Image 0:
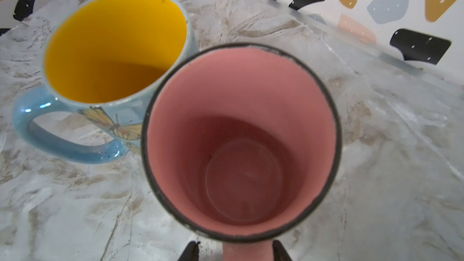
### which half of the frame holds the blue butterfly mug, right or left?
left

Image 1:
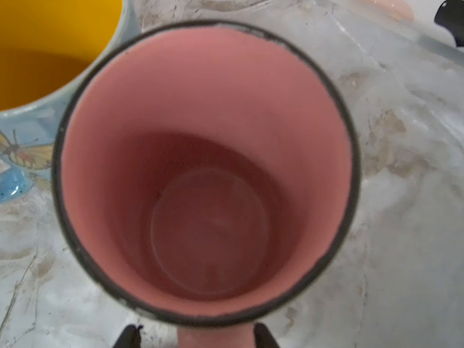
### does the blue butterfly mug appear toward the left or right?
left

